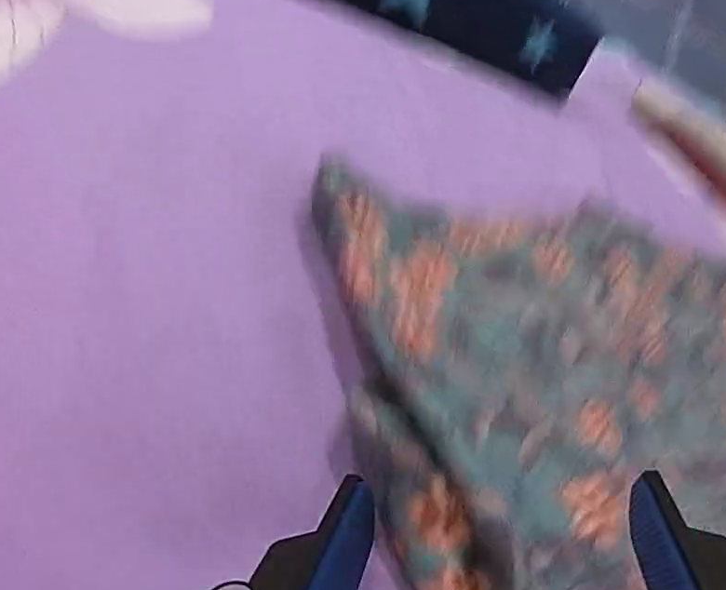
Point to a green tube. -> not in the image
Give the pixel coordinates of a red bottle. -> not found
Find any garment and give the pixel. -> (587, 408)
